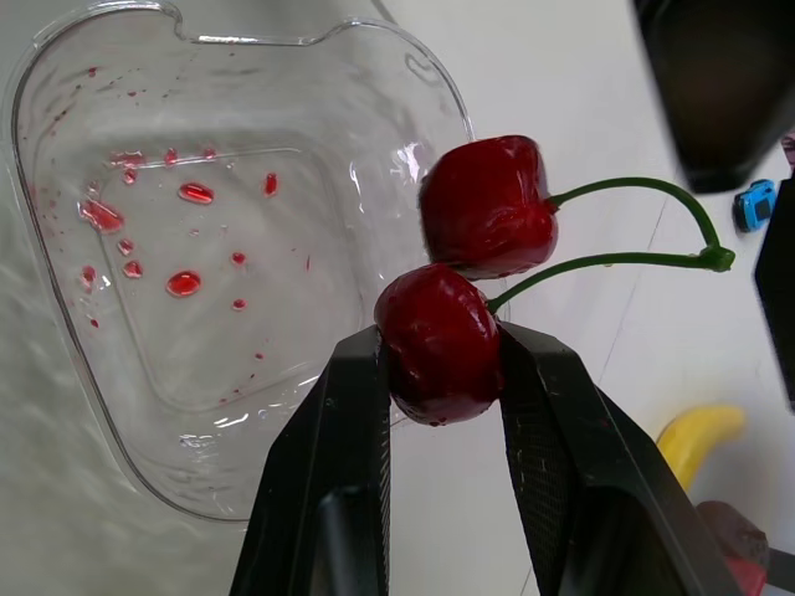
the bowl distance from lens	202 millimeters
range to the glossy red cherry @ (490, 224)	96 millimeters
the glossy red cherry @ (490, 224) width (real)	26 millimeters
